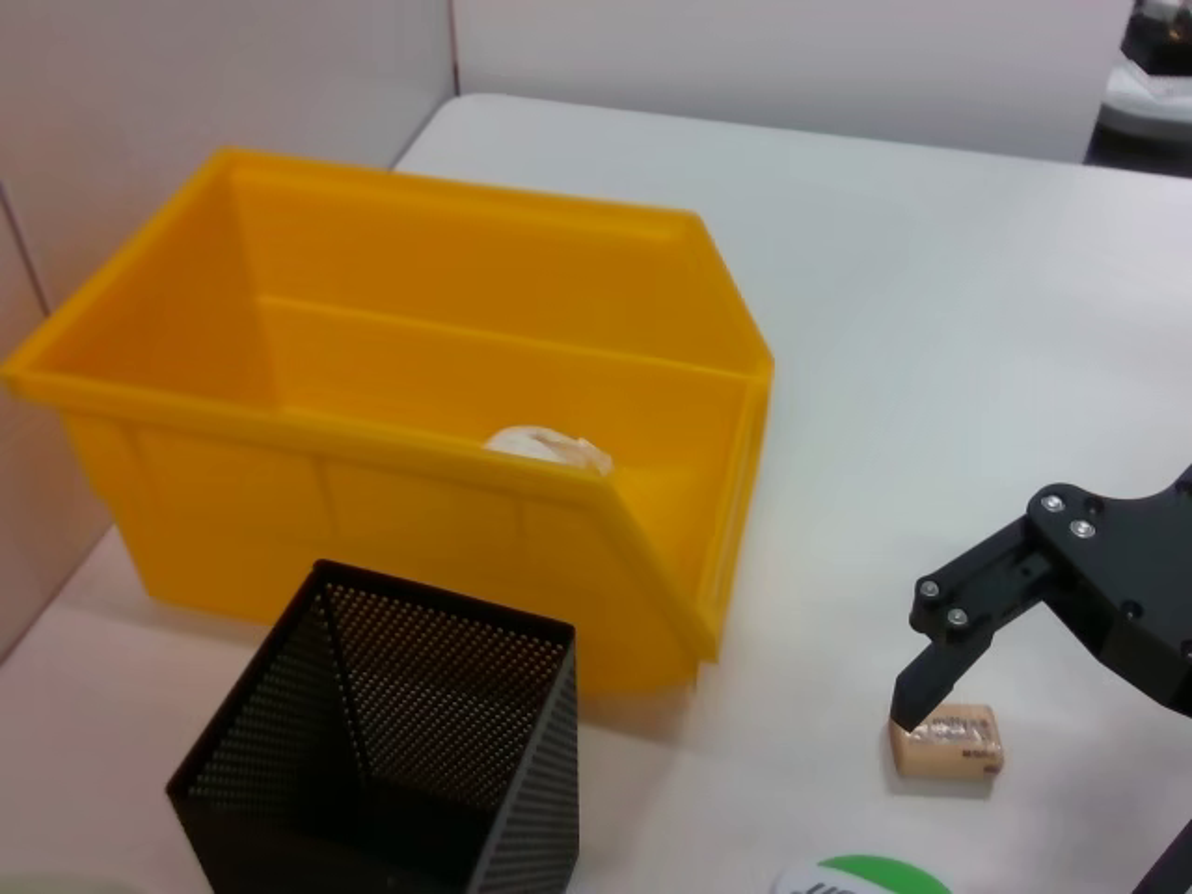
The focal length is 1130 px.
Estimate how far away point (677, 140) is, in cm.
68.3
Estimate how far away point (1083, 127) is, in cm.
70.4
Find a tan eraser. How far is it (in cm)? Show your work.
Location: (952, 742)
Edge pixels: (891, 743), (1001, 743)
Span in pixels = 1001 − 891 = 110 px
Real span ≈ 3.4 cm
Depth = focal length × real span ÷ span in pixels = 1130 × 3.4 ÷ 110 = 34.9 cm
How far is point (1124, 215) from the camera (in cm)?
62.0
